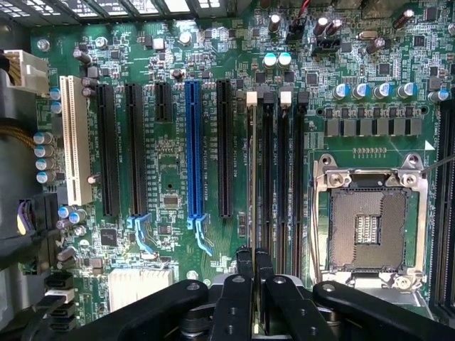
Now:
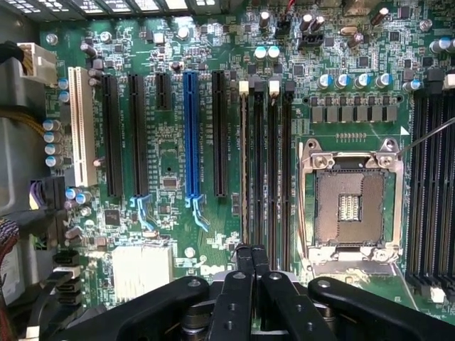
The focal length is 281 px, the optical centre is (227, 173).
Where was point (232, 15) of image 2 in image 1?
[238, 19]
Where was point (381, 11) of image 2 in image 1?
[405, 13]
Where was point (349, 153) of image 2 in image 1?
[367, 171]
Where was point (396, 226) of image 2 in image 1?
[419, 251]
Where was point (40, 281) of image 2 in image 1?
[32, 305]
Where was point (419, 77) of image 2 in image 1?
[446, 86]
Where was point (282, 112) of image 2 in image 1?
[294, 125]
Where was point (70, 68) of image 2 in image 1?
[61, 77]
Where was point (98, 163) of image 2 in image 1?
[93, 180]
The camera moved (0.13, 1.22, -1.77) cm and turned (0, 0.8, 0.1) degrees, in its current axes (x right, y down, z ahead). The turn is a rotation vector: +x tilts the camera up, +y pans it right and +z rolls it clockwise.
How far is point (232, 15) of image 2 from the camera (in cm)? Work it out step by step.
In image 1: (238, 19)
Lens distortion: small
Corrected for the turn = (238, 19) rotated by (0, -0.8, -0.1) degrees = (234, 19)
Disparity in y = 19 - 15 = 4 px, too small to triangulate
Depth by eye ~ 20.0 cm
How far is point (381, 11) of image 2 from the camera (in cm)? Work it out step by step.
In image 1: (405, 13)
Lens distortion: small
Corrected for the turn = (405, 13) rotated by (0, -0.8, -0.1) degrees = (399, 14)
Disparity in x = 399 - 381 = 18 px
Pixels from centre = 399 - 227 = 172 px
Depth = (focal length * move right - pixels from centre * move ahead) / disparity = (281 * 0.13 - 172 * (-1.77)) / 18 = (36.53 - (-304.44)) / 18 = 340.97 / 18 = 18.9 cm
